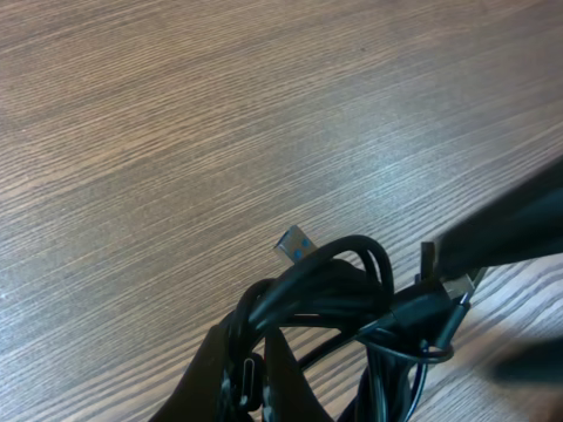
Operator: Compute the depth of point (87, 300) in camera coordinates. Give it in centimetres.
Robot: 24.0
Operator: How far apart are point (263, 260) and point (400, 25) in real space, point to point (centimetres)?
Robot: 25.0
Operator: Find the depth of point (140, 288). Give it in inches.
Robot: 9.9
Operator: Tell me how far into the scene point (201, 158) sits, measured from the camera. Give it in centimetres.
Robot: 27.8
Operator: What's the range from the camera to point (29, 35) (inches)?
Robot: 9.9
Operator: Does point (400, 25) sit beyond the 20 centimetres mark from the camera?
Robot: yes
